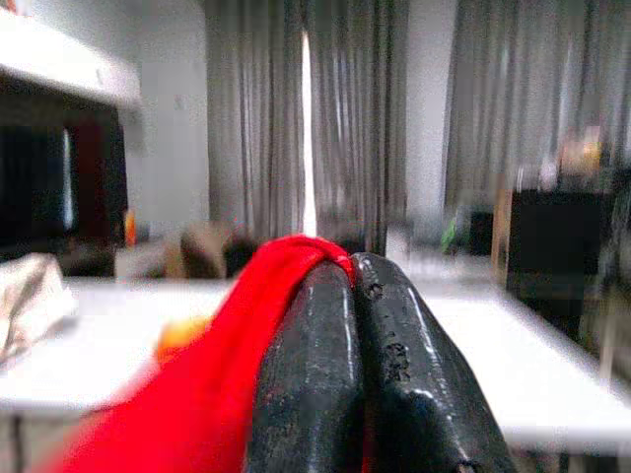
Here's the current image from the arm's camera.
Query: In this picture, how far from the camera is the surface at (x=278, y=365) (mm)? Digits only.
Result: 61
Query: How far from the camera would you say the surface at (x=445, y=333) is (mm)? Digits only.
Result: 64
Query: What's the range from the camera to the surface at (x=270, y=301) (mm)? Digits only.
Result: 87
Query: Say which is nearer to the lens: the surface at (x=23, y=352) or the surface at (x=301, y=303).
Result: surface at (x=301, y=303)
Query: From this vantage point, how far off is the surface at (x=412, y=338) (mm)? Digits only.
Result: 63
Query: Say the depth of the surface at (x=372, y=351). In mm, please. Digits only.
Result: 65
